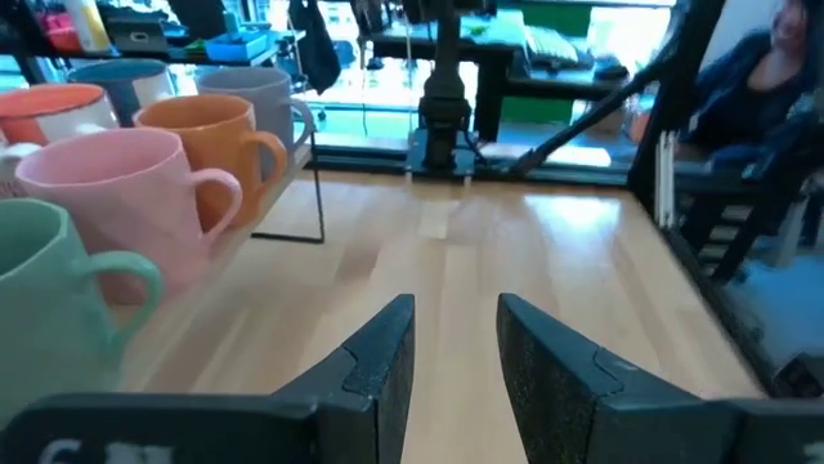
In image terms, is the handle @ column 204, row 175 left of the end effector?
yes
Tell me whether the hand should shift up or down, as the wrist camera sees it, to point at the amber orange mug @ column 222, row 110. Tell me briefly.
Camera frame says up.
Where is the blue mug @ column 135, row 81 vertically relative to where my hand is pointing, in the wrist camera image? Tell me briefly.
6 centimeters up.
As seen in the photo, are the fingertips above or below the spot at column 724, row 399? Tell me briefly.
In the photo, the fingertips are above the spot at column 724, row 399.
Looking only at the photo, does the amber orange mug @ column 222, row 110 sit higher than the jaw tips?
Yes.
